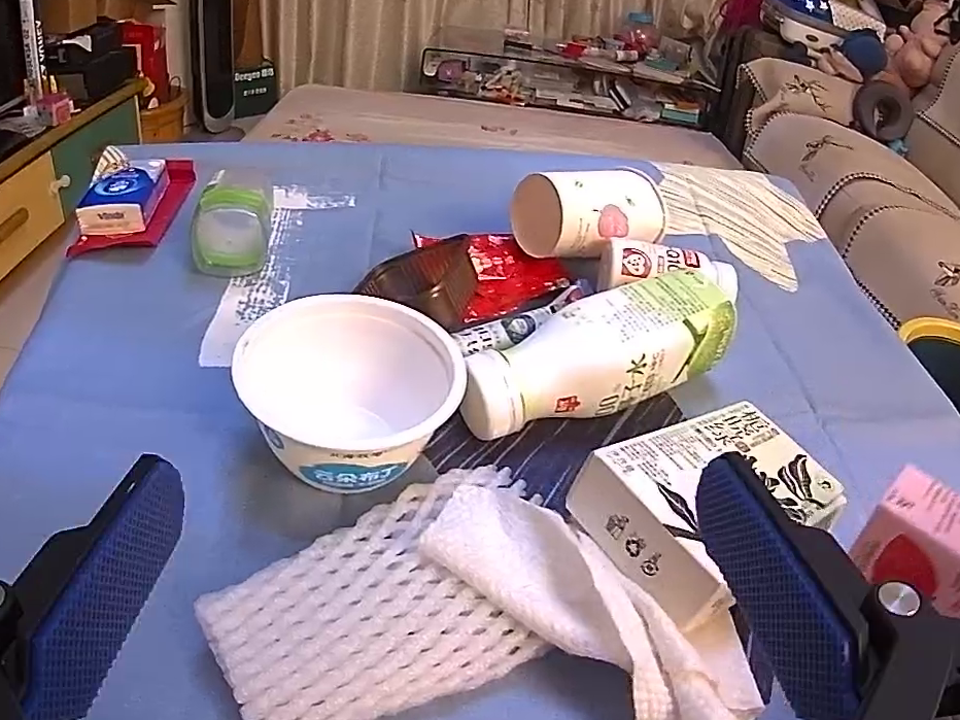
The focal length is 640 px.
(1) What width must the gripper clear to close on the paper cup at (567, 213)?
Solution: 6 cm.
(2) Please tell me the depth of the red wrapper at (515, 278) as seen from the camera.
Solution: 40 cm.
